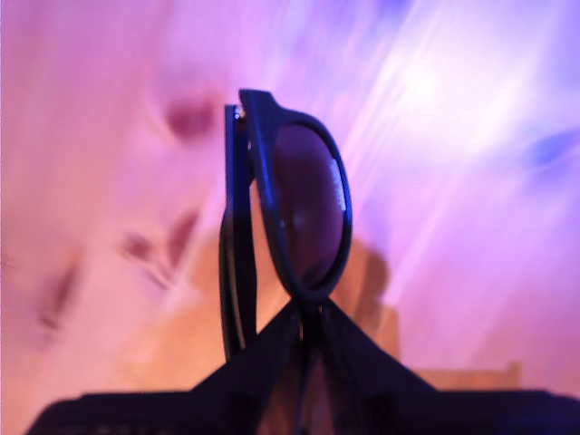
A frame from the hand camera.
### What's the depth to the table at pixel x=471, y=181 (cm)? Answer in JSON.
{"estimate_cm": 17.0}

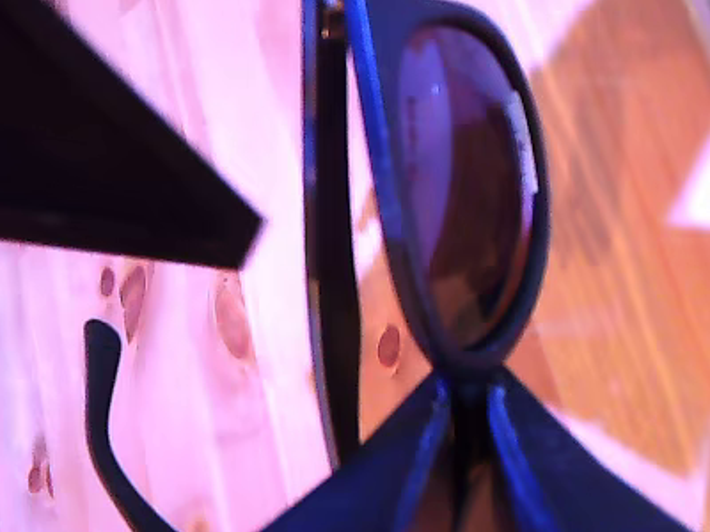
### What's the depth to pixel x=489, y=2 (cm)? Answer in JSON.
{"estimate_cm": 28.2}

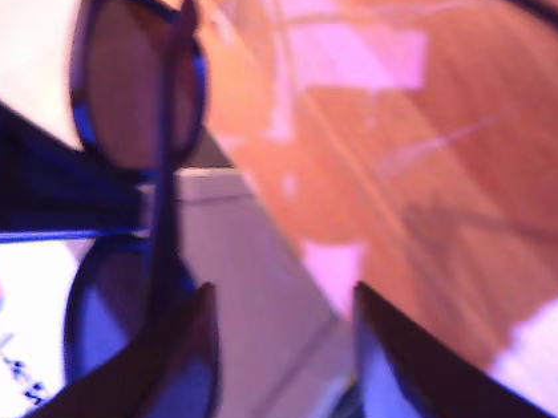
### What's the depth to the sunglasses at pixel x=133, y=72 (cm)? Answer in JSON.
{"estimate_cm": 16.2}

